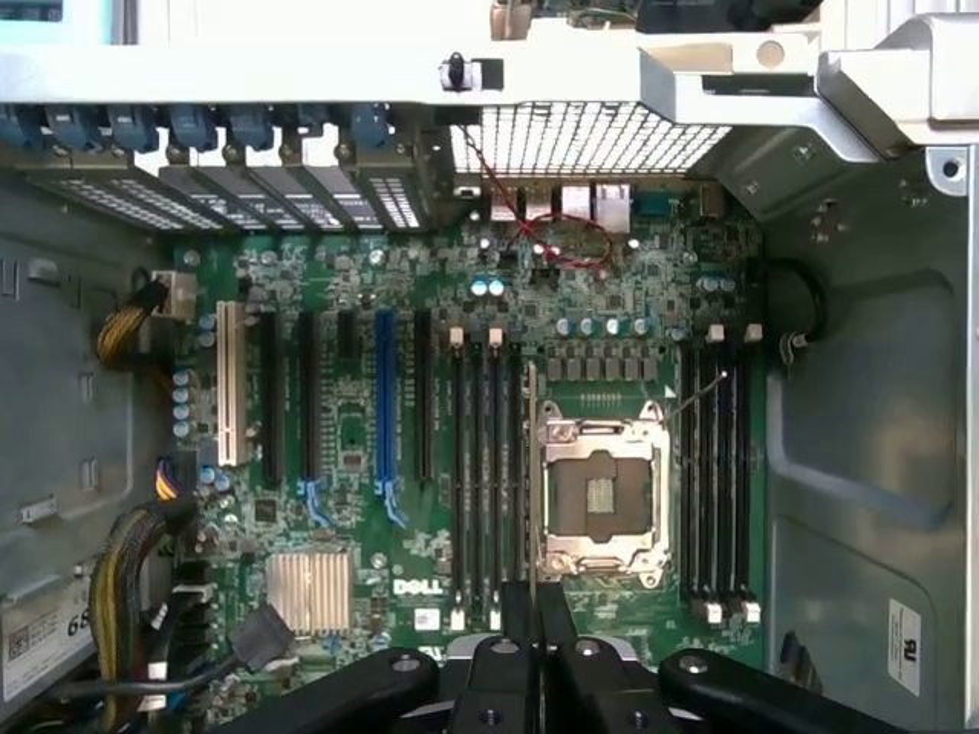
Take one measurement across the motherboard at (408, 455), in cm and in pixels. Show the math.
Physical span ≈ 31.0 cm
Edges: (196, 477), (762, 419)
Apparent span = √((762 − 196)² + (477 − 419)²) = 569 px
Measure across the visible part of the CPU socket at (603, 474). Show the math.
Physical span ≈ 8.4 cm
Edges: (603, 419), (603, 572)
Apparent span = 572 − 419 = 153 px
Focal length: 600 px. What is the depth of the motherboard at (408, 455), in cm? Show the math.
Distance = focal length × physical span / apparent span = 600 × 31.0 / 569 = 32.7 cm
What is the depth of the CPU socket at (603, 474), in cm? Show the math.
Distance = focal length × physical span / apparent span = 600 × 8.4 / 153 = 32.9 cm
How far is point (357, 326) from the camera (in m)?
0.329
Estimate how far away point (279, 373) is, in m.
0.324
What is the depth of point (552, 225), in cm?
32.8
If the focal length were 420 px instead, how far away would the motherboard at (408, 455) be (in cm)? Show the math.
Distance = focal length × physical span / apparent span = 420 × 31.0 / 569 = 22.9 cm
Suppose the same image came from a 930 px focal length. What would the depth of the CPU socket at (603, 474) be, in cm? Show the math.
Distance = focal length × physical span / apparent span = 930 × 8.4 / 153 = 51.1 cm
